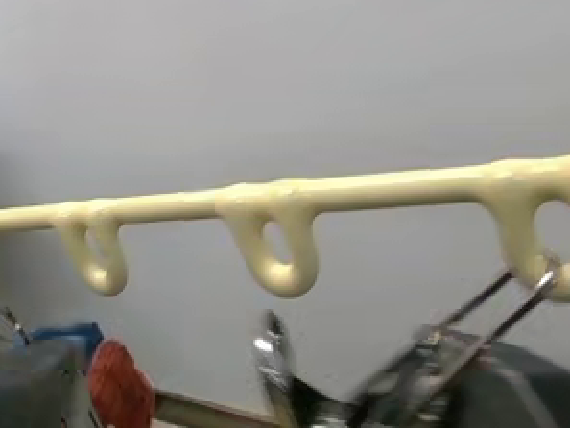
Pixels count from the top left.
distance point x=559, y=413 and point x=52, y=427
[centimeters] 5.6 centimeters
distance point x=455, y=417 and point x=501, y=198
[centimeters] 2.9 centimeters
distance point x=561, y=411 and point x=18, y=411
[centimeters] 5.9 centimeters
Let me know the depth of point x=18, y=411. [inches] 3.1 inches
